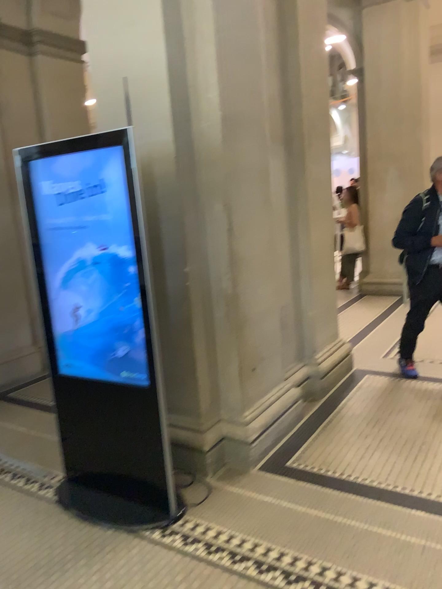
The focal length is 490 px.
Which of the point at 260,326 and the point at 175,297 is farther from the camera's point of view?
the point at 260,326

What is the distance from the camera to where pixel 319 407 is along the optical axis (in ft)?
11.3

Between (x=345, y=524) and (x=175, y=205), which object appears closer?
(x=345, y=524)

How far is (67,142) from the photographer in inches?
88.8

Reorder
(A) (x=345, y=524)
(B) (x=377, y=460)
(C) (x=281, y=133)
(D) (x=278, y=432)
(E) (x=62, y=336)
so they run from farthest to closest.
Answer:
(C) (x=281, y=133), (D) (x=278, y=432), (B) (x=377, y=460), (E) (x=62, y=336), (A) (x=345, y=524)

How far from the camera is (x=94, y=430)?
8.35 ft

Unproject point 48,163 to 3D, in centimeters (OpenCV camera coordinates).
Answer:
(-83, -62, 236)

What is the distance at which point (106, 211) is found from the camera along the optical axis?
223 centimetres

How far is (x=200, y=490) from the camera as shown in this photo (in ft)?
8.45

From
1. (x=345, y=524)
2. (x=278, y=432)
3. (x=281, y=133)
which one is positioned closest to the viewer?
(x=345, y=524)

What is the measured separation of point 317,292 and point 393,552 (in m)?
2.12

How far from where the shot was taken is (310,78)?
350 cm

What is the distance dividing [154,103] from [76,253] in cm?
86

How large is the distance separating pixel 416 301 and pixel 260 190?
145 centimetres

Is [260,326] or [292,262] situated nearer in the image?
[260,326]

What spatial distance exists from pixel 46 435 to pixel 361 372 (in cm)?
248

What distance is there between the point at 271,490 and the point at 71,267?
1.52 m

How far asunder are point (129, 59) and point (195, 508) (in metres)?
2.30

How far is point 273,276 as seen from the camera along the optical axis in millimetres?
3137

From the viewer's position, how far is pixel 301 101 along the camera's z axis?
11.3ft

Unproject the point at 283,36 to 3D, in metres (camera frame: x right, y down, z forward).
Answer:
(0.40, -1.68, 3.22)

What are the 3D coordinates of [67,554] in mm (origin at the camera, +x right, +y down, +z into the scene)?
(-689, 1163, 2182)

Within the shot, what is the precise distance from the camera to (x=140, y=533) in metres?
2.27
